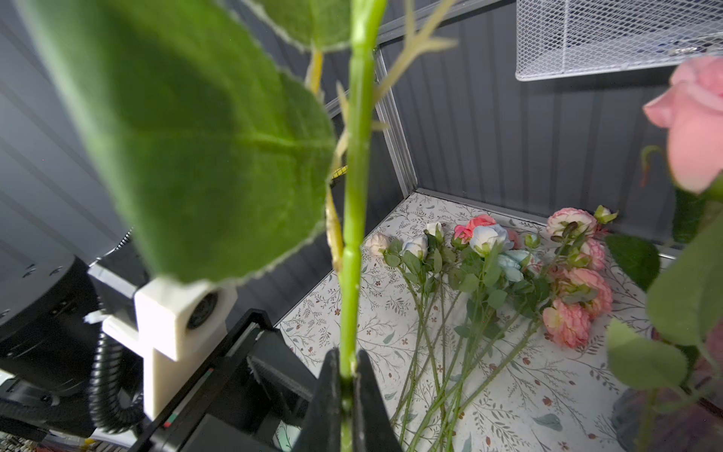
camera range to point (x=599, y=170):
48.8 centimeters
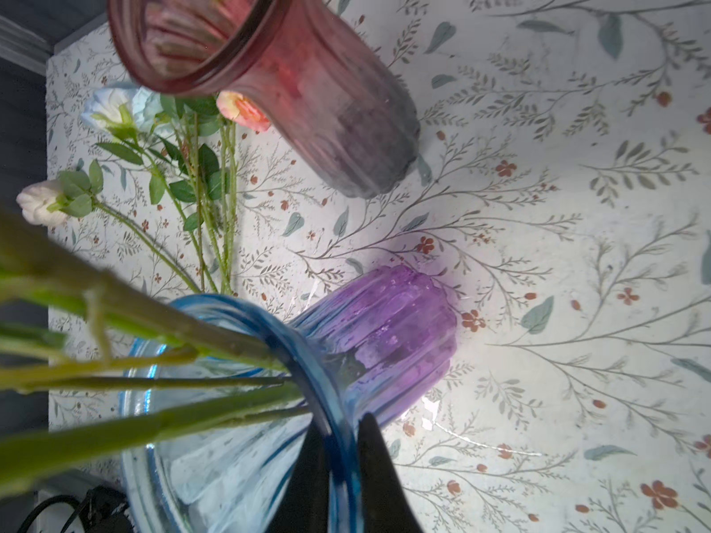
camera range to point (x=31, y=164):
56.7 centimeters
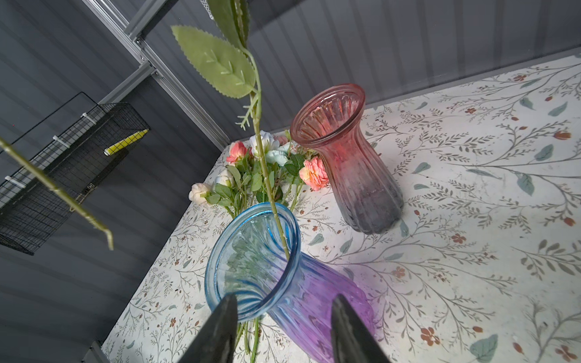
camera range to point (x=100, y=108):
63.2 centimeters
